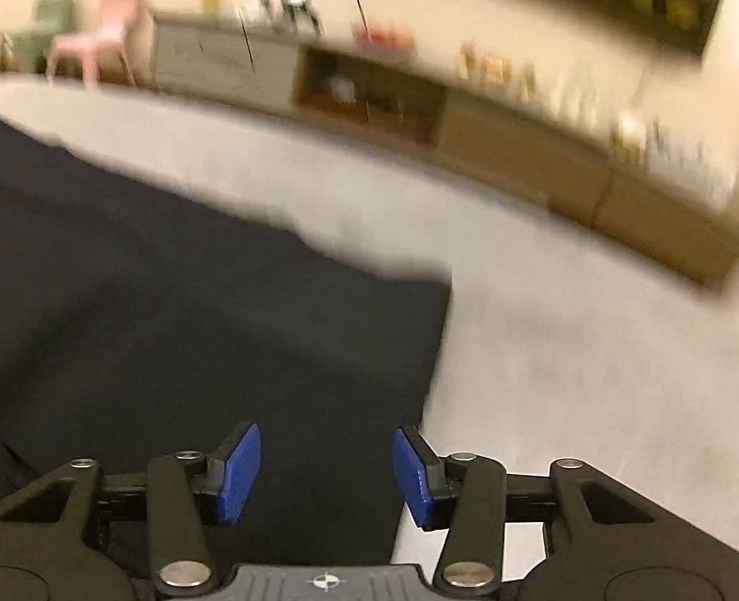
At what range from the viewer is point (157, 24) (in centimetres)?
144.5

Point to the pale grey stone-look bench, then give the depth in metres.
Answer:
(557,354), 0.325 metres

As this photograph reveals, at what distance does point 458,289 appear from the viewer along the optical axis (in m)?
0.356

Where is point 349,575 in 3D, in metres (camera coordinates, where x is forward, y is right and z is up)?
(0.059, -0.002, -0.038)

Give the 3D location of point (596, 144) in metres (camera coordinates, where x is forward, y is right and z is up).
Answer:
(1.262, 0.674, 0.461)

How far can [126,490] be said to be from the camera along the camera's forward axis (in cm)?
7.8

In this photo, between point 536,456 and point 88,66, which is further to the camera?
point 88,66

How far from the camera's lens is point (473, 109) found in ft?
4.355

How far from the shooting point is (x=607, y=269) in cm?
47.0

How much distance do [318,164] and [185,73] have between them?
1.399 meters

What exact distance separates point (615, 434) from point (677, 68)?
1.674 metres

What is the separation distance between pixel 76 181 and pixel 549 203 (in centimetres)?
134.7

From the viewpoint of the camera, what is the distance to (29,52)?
169.9 centimetres

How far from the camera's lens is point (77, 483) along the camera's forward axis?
0.233ft

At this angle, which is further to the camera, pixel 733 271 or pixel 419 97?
pixel 419 97

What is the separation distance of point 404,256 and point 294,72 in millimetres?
1297

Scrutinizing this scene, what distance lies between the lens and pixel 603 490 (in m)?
0.078
